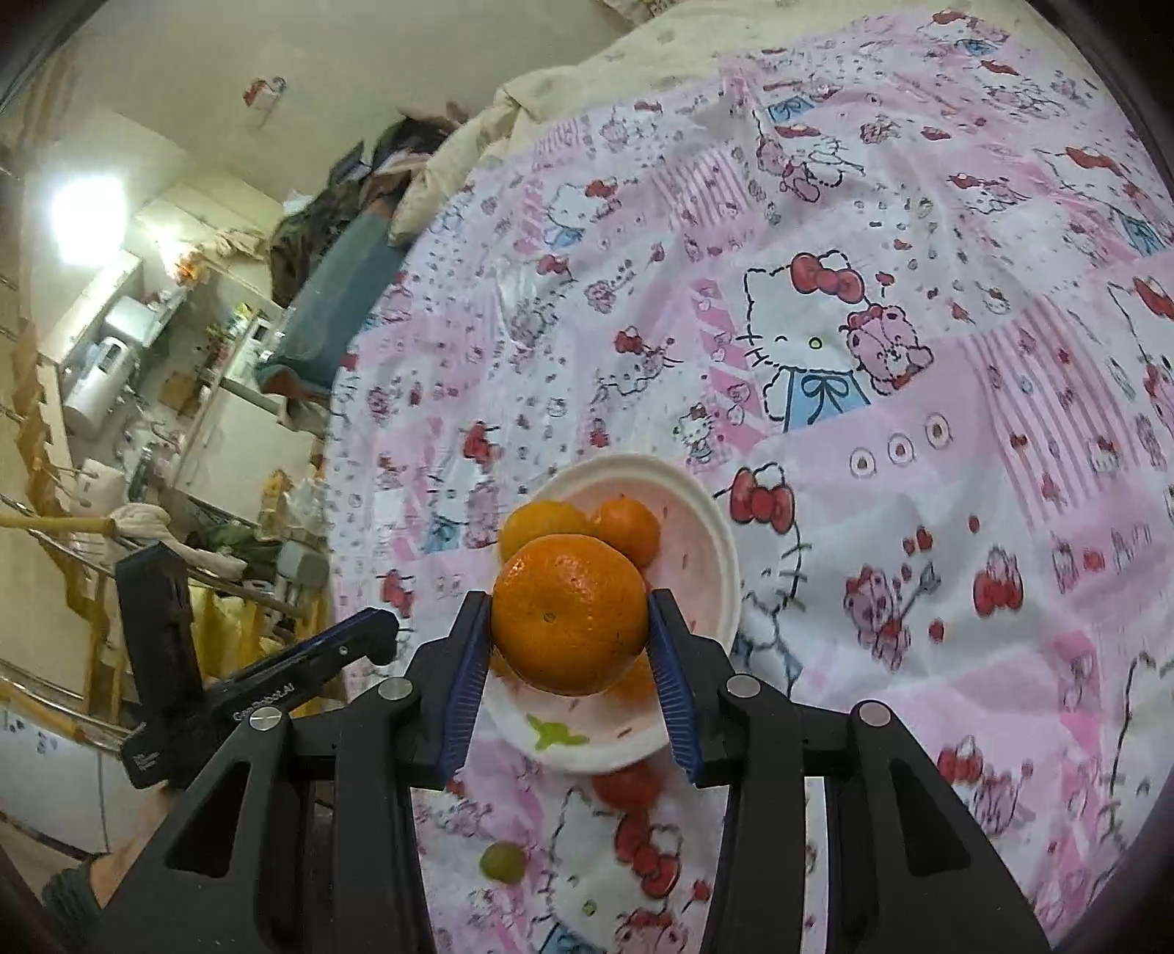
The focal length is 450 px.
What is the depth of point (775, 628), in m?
0.197
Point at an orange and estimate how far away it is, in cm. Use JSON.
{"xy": [569, 614], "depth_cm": 10.4}
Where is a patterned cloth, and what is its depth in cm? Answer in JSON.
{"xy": [866, 273], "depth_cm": 21.6}
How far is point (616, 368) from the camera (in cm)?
33.3
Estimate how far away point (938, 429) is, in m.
0.165
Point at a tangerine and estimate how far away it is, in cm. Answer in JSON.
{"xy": [540, 518], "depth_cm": 27.9}
